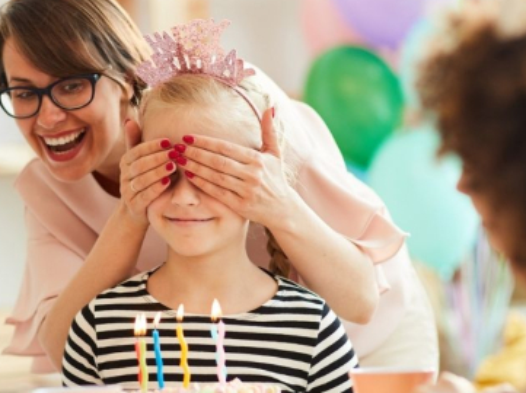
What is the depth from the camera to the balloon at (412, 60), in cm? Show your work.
Edges: (429, 17), (407, 106)
True span parallel to the image plane ≈ 27.9 cm
Span in the image = √((429 − 407)² + (106 − 17)²) = 92 px
Focal length ≈ 1200 px
Distance = focal length × true span ÷ span in the image = 1200 × 27.9 ÷ 92 = 363.9 cm
